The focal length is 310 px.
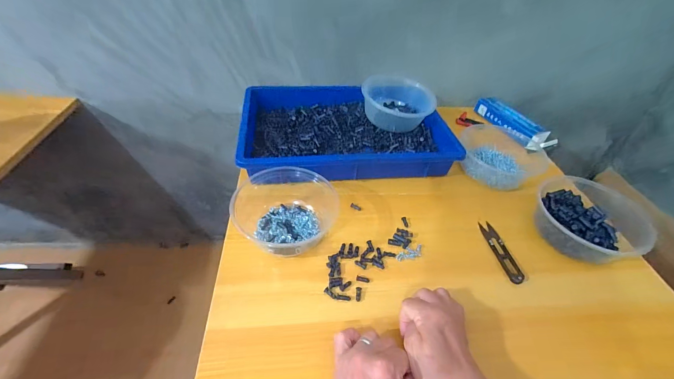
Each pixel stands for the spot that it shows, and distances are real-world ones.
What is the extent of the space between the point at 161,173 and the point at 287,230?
22.74 inches

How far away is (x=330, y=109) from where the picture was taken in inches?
25.20

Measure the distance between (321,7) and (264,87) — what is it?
19.1 cm

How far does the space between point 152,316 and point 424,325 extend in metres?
0.848

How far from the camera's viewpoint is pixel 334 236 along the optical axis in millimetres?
428

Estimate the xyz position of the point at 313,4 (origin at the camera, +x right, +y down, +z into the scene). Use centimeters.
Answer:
(-4.5, -35.4, 58.4)

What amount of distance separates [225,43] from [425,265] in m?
0.558

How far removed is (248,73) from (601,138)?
3.129 ft

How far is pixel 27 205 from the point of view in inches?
34.34

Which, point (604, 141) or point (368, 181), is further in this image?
point (604, 141)

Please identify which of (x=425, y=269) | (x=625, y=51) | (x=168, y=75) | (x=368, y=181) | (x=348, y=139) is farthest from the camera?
(x=625, y=51)

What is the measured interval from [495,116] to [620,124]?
1.371 feet

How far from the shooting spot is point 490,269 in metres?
0.415

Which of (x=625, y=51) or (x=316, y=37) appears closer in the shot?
(x=316, y=37)

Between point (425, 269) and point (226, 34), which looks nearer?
point (425, 269)

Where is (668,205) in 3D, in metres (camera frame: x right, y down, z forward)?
(0.823, 0.040, 0.759)

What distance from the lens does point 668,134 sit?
2.380 ft

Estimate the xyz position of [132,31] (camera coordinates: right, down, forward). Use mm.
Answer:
(-395, -304, 591)

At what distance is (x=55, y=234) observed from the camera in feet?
3.223

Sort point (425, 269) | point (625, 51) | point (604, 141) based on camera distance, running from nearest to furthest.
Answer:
point (425, 269)
point (625, 51)
point (604, 141)

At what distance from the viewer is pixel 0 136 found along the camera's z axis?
555 mm

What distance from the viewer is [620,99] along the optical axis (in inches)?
30.91

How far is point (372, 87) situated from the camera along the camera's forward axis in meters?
0.589
